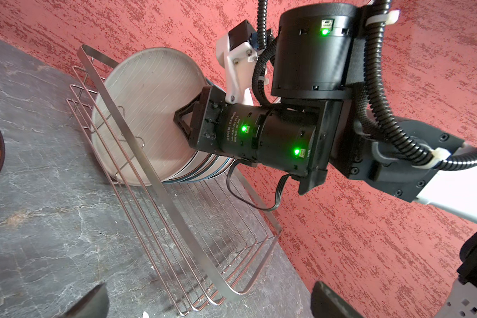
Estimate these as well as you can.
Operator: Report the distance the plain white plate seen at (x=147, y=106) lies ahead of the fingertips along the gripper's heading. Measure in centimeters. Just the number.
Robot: 28.2
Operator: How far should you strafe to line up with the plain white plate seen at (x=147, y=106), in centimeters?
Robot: left 9.6
